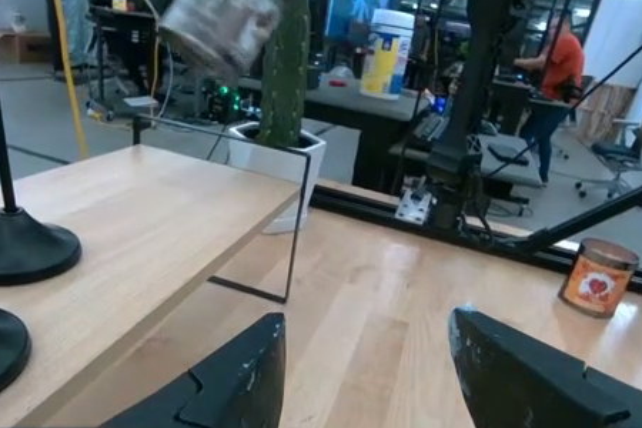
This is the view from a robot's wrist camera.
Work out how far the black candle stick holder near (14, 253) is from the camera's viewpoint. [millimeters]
255 mm.
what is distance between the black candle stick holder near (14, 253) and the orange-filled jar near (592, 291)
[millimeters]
669 mm.
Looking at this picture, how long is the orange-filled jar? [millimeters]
103 mm.
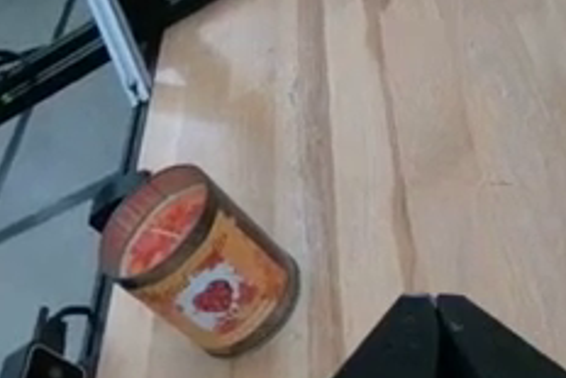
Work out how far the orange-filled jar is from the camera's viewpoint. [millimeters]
405 mm.
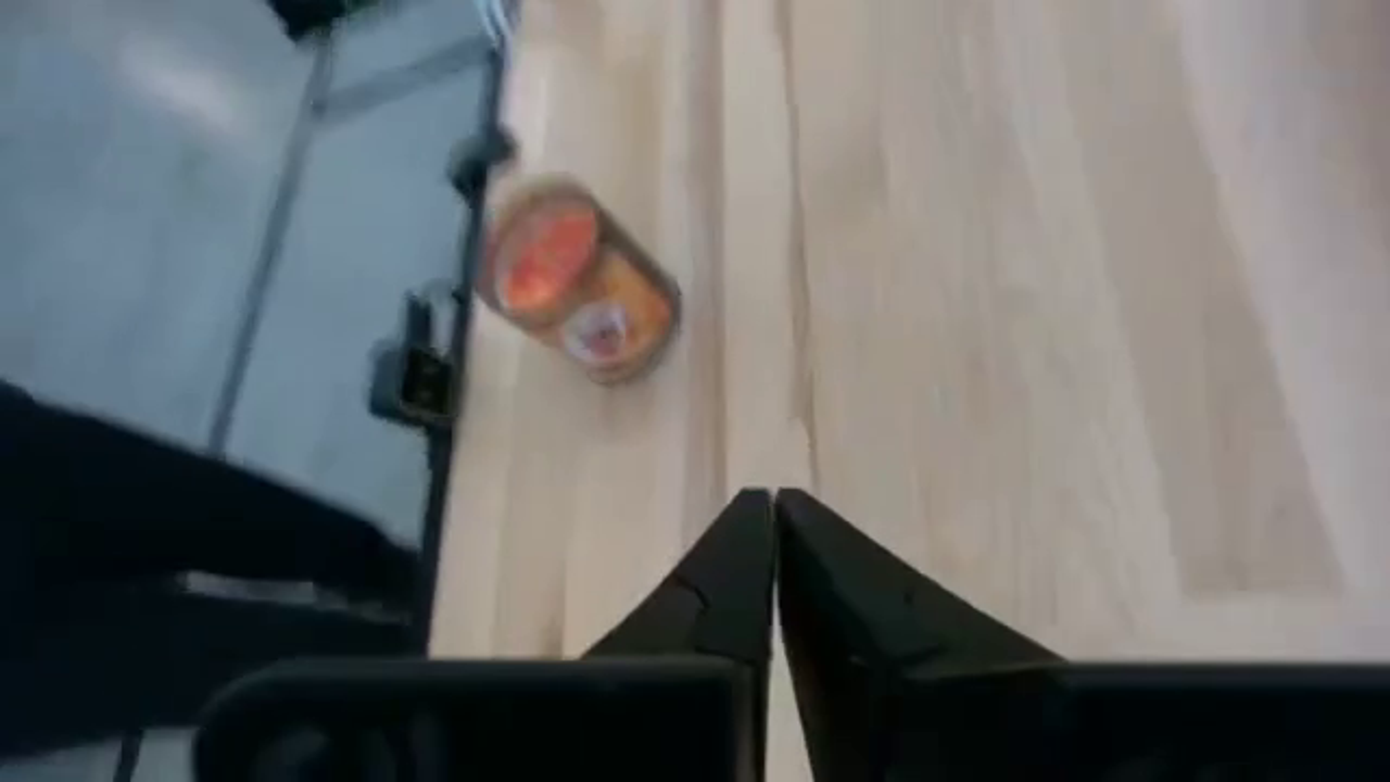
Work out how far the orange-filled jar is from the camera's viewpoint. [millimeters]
332 mm.
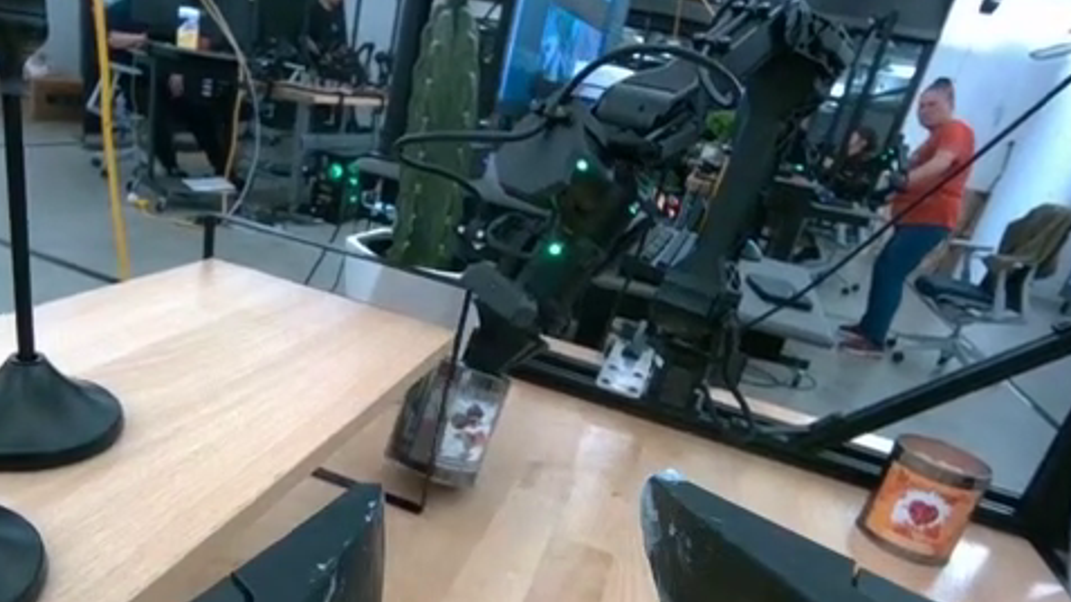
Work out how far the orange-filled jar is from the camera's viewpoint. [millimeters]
614 mm.
